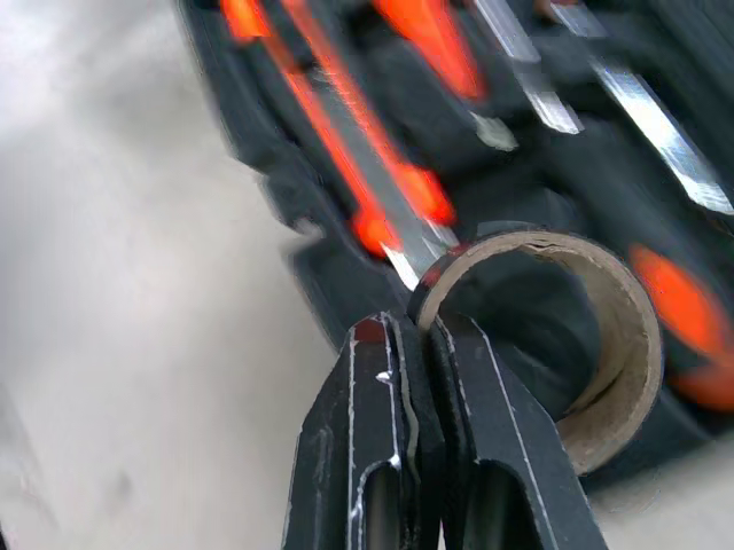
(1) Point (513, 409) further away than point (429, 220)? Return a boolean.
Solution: False
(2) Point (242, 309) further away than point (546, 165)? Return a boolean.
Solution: True
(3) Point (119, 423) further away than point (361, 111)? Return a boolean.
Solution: True
